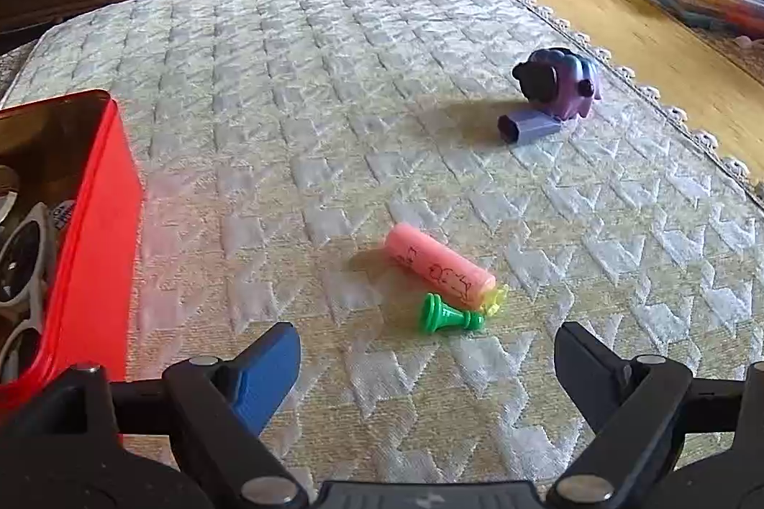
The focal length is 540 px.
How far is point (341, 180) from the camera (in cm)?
29.3
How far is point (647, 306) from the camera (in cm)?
23.5
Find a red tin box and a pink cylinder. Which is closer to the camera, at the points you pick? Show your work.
Red tin box: at (96, 244), depth ≈ 18.4 cm
Pink cylinder: at (447, 270), depth ≈ 22.9 cm
Comparison: 18.4 < 22.9
Closer: red tin box
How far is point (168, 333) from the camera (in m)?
0.206
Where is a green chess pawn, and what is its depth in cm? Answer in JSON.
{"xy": [439, 315], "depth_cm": 21.4}
